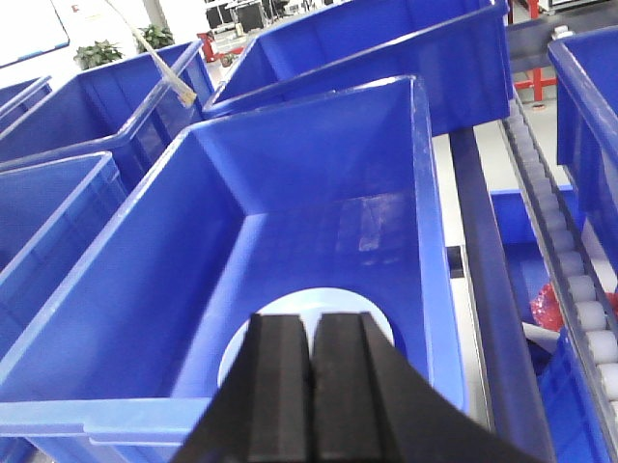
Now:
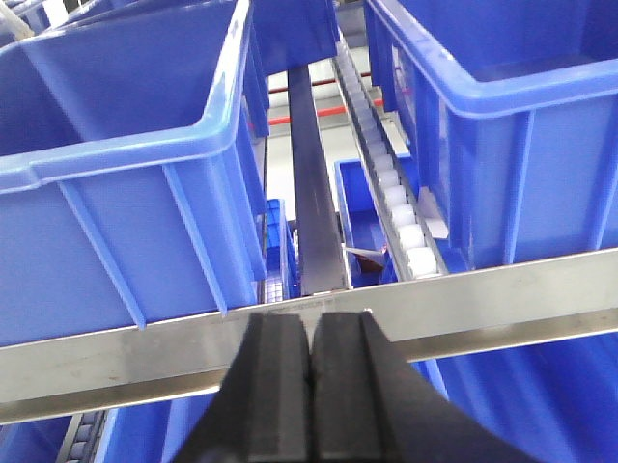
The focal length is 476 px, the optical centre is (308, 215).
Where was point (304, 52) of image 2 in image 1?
[471, 114]
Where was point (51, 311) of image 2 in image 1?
out of view
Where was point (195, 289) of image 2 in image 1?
out of view
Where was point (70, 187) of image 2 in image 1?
hidden
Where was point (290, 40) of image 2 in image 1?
[455, 100]
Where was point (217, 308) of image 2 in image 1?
out of view
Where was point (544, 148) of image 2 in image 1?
out of view
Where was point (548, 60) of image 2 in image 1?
out of view
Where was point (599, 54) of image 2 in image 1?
out of view
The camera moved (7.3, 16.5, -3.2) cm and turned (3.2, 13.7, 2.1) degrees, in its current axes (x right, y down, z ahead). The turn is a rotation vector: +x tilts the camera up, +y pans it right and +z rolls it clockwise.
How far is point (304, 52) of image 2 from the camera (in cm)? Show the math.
Same point in image 1: (471, 114)
Lens distortion: small
Corrected for the turn = (471, 114) rotated by (-3.2, -13.7, -2.1) degrees = (347, 142)
Shift in y = 142 - 52 = 90 px
Pixels from centre = 142 - 215 = -73 px
Depth = (focal length * move down - pixels from centre * move ahead) / shift = (476 * 16.5 - (-73) * (-3.2)) / 90 = (7854 - 233.6) / 90 = 7620.4 / 90 = 84.7 cm
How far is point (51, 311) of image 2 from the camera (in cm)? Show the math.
Same point in image 1: out of view, so can't triangulate
Depth by eye ~ 35.8 cm
